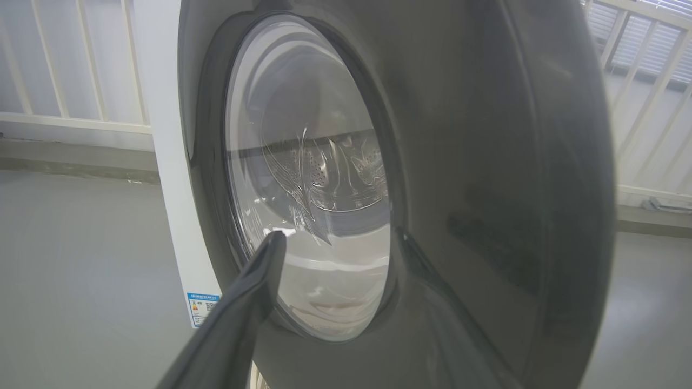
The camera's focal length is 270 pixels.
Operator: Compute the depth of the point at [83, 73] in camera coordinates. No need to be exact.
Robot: roughly 94cm
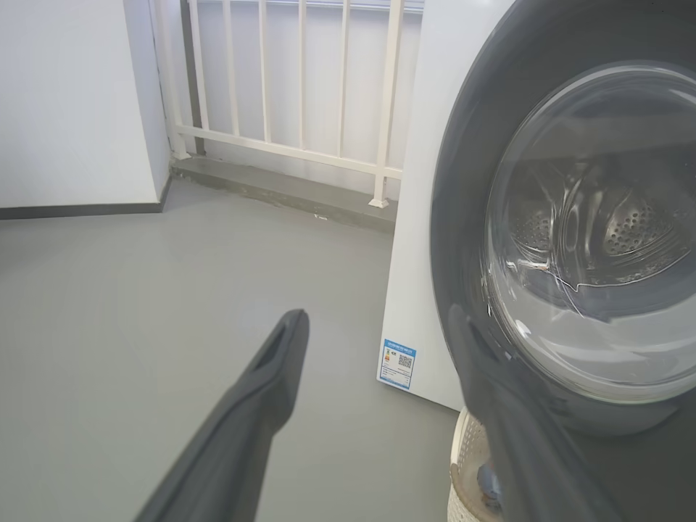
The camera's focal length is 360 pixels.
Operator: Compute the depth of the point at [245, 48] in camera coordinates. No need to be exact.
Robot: roughly 129cm
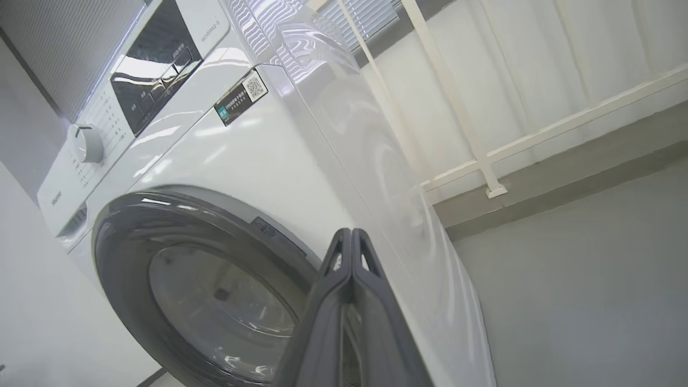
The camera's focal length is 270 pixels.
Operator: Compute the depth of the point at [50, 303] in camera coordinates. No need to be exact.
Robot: roughly 116cm
